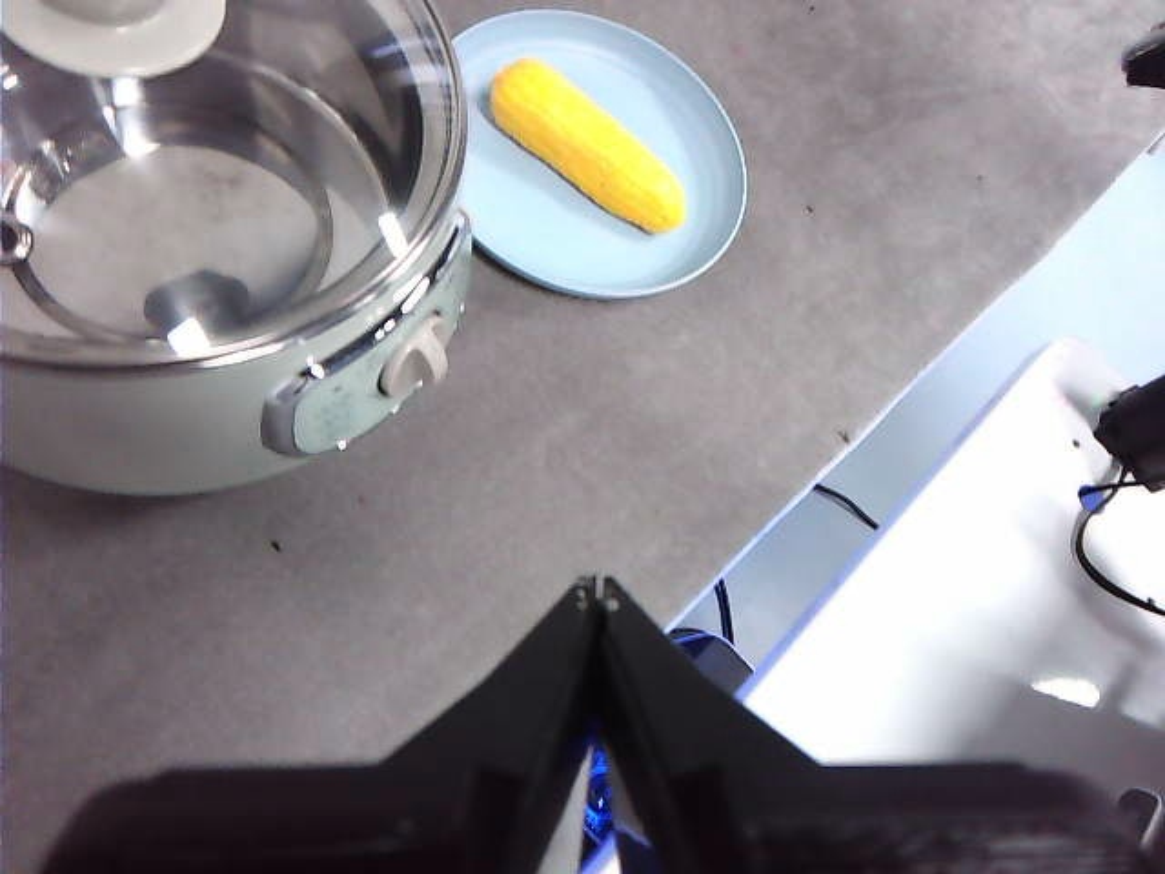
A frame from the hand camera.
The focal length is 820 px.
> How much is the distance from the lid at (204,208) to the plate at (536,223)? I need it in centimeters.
17.4 centimeters.
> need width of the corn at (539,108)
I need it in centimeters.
4.4 centimeters.
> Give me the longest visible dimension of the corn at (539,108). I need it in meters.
0.135 meters.
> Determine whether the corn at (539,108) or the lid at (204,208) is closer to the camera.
The lid.
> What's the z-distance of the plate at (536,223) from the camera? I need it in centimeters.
47.8 centimeters.
